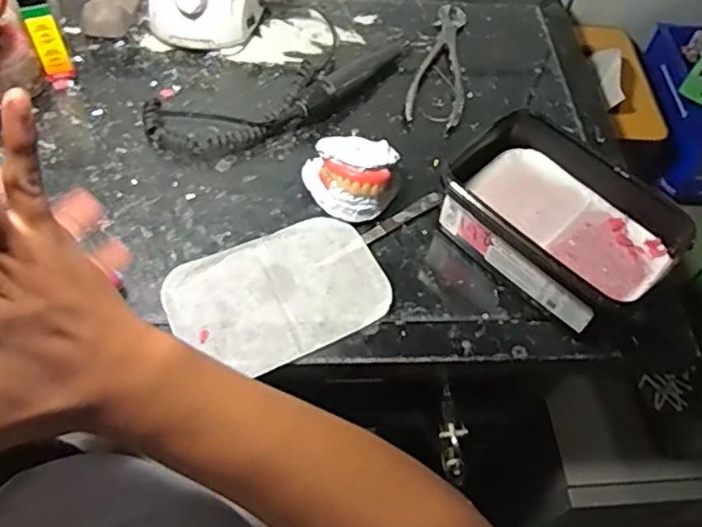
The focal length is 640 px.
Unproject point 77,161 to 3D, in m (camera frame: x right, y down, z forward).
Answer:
(-0.243, -0.091, 0.568)

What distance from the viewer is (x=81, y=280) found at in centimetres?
32.1

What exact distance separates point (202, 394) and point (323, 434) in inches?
2.91

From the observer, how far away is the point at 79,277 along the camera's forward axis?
321mm

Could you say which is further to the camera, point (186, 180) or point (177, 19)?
point (177, 19)

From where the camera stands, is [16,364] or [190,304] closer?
[16,364]

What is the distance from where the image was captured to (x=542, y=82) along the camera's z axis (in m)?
0.682

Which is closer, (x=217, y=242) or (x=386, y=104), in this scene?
(x=217, y=242)

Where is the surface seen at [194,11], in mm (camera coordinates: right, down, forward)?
(-152, -244, 619)

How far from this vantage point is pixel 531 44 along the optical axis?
714 mm

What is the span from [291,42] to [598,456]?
53.0cm

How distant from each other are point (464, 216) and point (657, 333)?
0.181 m

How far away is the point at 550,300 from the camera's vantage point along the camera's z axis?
49.9cm

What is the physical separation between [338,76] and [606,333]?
0.344 m

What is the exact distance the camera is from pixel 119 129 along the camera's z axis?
1.937 feet

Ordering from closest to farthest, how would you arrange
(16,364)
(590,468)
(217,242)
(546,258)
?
(16,364)
(546,258)
(217,242)
(590,468)

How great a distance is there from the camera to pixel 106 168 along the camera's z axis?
1.853ft

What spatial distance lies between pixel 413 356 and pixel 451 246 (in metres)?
0.112

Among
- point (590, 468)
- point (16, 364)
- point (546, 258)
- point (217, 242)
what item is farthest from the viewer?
point (590, 468)

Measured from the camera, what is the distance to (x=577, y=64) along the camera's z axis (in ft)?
2.273

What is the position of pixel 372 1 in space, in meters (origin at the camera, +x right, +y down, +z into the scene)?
(0.025, -0.301, 0.733)

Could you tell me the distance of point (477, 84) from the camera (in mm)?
671

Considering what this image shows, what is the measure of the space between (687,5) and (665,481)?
0.633 m
